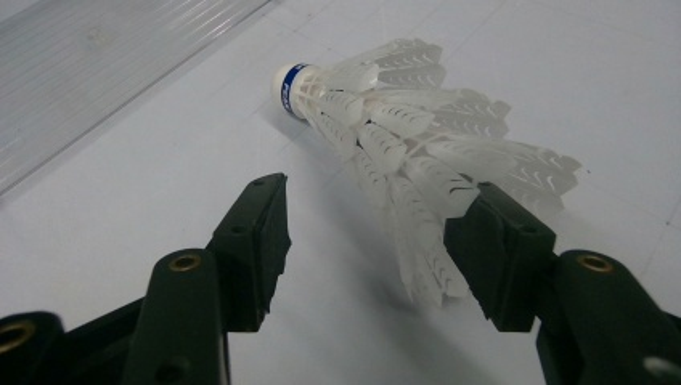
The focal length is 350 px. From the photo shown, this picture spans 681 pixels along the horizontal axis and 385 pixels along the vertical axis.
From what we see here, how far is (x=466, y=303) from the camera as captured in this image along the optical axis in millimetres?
129

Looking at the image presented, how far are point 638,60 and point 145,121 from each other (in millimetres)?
265

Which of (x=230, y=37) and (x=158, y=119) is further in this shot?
(x=230, y=37)

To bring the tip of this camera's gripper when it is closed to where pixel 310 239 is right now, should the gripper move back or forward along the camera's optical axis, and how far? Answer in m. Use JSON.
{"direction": "forward", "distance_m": 0.036}

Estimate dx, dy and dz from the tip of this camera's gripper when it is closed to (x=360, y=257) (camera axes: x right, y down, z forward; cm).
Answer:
(0.0, 2.0, 3.0)

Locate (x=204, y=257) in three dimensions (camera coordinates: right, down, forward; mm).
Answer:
(-27, 13, 69)

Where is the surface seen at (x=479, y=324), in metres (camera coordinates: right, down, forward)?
(0.050, 0.048, 0.125)

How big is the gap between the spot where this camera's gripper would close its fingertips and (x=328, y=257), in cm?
4.0

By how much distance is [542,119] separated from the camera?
0.550 ft

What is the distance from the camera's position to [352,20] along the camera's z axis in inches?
8.61

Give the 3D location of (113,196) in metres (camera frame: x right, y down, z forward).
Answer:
(-0.111, 0.002, 0.170)

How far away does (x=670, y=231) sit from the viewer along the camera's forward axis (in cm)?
13.5

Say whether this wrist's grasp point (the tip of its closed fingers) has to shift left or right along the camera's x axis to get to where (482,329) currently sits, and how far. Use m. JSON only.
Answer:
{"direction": "right", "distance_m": 0.042}

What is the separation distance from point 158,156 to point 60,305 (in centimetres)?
7.8

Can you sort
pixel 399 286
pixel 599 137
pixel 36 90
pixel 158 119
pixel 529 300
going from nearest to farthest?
pixel 529 300 → pixel 399 286 → pixel 599 137 → pixel 158 119 → pixel 36 90

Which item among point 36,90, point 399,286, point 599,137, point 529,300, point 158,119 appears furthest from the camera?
point 36,90

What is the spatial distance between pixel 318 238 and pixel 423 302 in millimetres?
49

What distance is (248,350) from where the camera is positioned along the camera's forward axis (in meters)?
0.129

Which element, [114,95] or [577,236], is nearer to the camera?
[577,236]

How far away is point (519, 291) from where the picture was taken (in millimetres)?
71

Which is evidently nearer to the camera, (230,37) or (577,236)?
(577,236)

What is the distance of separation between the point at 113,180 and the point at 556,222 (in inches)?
8.03

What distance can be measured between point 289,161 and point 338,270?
0.060 meters

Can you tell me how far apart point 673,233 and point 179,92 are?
24.5 cm

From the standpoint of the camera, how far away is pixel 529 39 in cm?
19.5

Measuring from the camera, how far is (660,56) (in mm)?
179

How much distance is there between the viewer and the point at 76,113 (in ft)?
0.657
